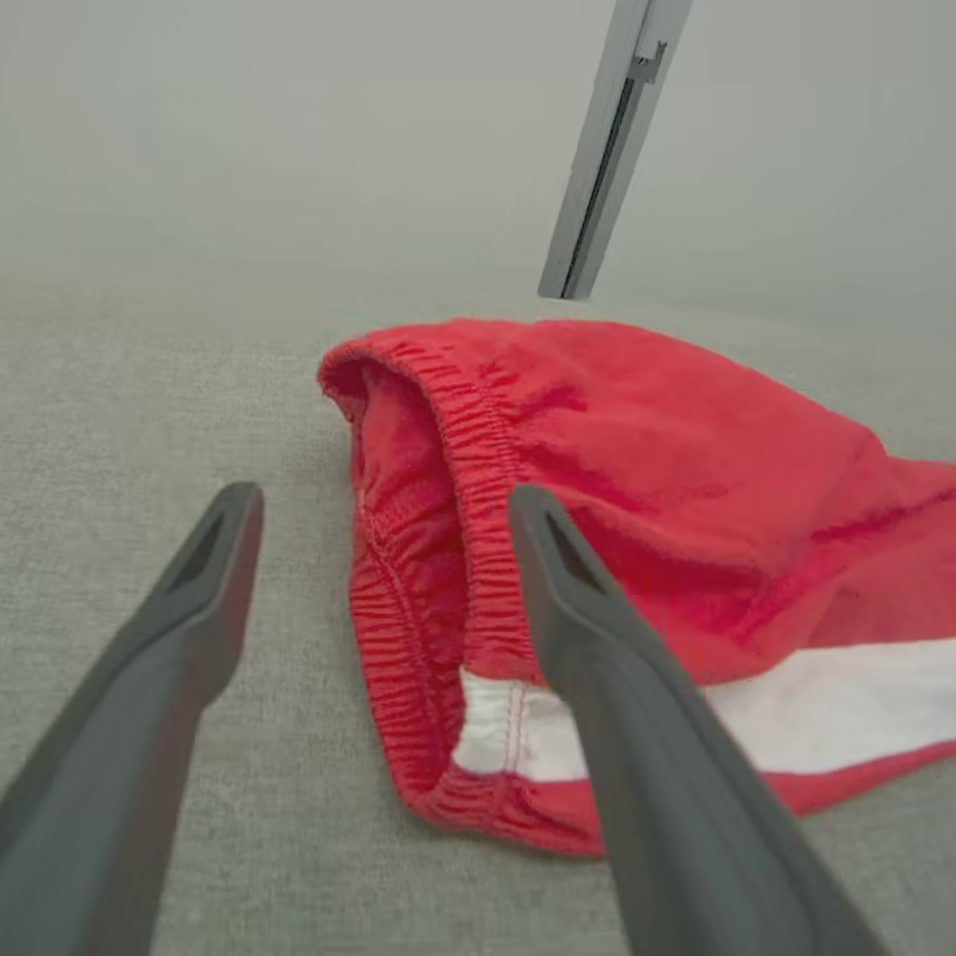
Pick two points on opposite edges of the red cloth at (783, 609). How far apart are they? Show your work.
Actual size ≈ 14.2 cm
Edges: (750, 370), (811, 808)
Apparent size = √((811 − 750)² + (808 − 370)²) = 442 px
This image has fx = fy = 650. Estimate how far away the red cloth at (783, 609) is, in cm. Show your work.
Depth = focal length × actual size / apparent size = 650 × 14.2 / 442 = 20.9 cm
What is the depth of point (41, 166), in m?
0.626
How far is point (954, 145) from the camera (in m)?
0.651
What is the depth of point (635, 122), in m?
0.638
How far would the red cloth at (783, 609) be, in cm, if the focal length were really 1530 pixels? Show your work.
Depth = focal length × actual size / apparent size = 1530 × 14.2 / 442 = 49.2 cm
